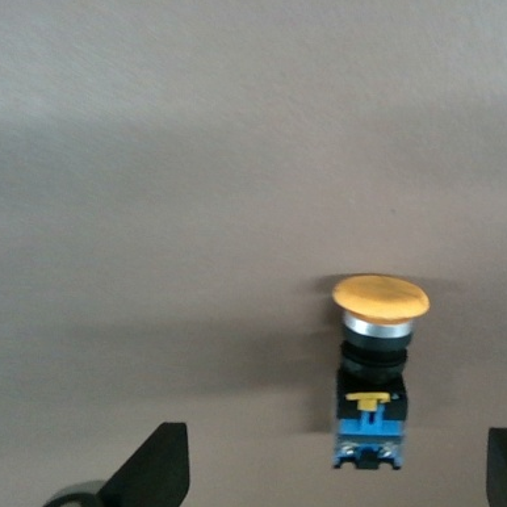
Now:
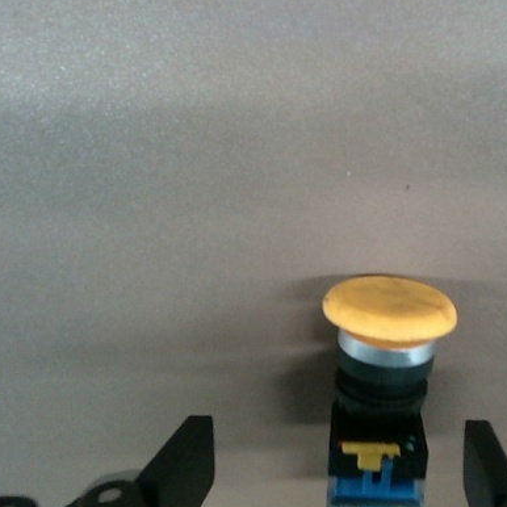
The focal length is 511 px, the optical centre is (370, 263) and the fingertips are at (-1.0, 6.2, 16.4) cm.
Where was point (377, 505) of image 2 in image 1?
[371, 441]
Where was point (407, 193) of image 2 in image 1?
[393, 215]
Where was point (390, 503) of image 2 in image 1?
[381, 439]
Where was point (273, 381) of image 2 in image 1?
[287, 352]
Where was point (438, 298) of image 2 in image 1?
[415, 290]
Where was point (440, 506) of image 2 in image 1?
[417, 442]
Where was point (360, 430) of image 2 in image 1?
[360, 384]
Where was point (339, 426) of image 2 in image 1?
[344, 382]
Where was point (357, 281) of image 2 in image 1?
[356, 279]
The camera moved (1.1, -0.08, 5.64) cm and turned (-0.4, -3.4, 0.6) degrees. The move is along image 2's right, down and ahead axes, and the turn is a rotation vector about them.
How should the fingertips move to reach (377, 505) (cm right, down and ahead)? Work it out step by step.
In image 1: (371, 441)
Lens distortion: small
Without the rotation = (371, 441) rotated by (0.4, 3.4, -0.6) degrees = (403, 437)
Disparity in y = 437 - 505 = -68 px
Pixels from centre = 437 - 263 = 174 px
Depth = (focal length × move down - pixels from centre × move ahead) / disparity = (511 × (-0.08) - 174 × 5.64) / (-68) = (-40.88 - 981.36) / (-68) = -1022.24 / (-68) = 15.0 cm
Right of the camera = (x - centre x) × depth / focal length = (377 - 370) × 15.0 / 511 = 0.2 cm
Down from the camera = (y - centre y) × depth / focal length = (505 - 263) × 15.0 / 511 = 7.1 cm
From the fingertips = (right, down, depth) - fingertips = (0.2, 7.1, 15.0) - (-1.0, 6.2, 16.4) = (1.2, 0.9, -1.4) cm
Would the fingertips close on that exact spot? yes
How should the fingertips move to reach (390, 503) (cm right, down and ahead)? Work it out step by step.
In image 1: (381, 439)
Lens distortion: small
Without the rotation = (381, 439) rotated by (0.4, 3.4, -0.6) degrees = (413, 435)
Disparity in y = 435 - 503 = -68 px
Pixels from centre = 435 - 263 = 172 px
Depth = (focal length × move down - pixels from centre × move ahead) / disparity = (511 × (-0.08) - 172 × 5.64) / (-68) = (-40.88 - 970.08) / (-68) = -1010.96 / (-68) = 14.9 cm
Right of the camera = (x - centre x) × depth / focal length = (390 - 370) × 14.9 / 511 = 0.6 cm
Down from the camera = (y - centre y) × depth / focal length = (503 - 263) × 14.9 / 511 = 7.0 cm
From the fingertips = (right, down, depth) - fingertips = (0.6, 7.0, 14.9) - (-1.0, 6.2, 16.4) = (1.6, 0.8, -1.5) cm
Would the fingertips close on that exact spot? yes
